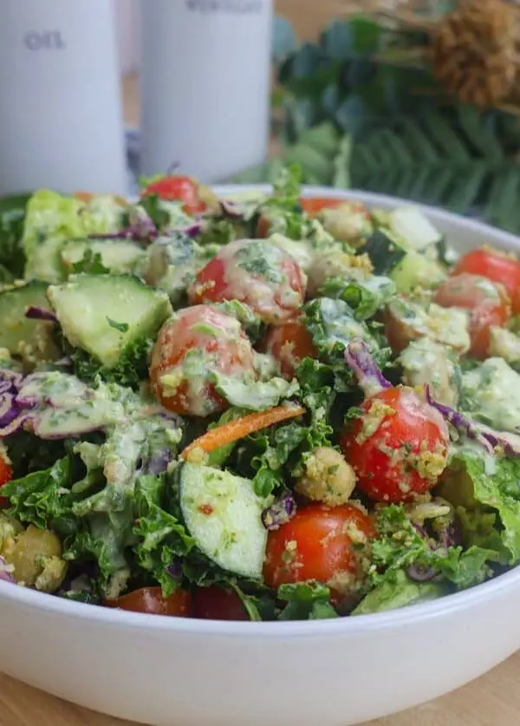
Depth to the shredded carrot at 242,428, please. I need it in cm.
Looks like 31 cm.

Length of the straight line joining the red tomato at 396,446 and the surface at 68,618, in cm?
It comes to 8 cm.

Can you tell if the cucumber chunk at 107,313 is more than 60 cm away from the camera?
No.

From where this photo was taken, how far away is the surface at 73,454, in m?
Estimated at 0.32 m.

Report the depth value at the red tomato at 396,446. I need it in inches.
That's 12 in.

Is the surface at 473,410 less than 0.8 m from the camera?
Yes.

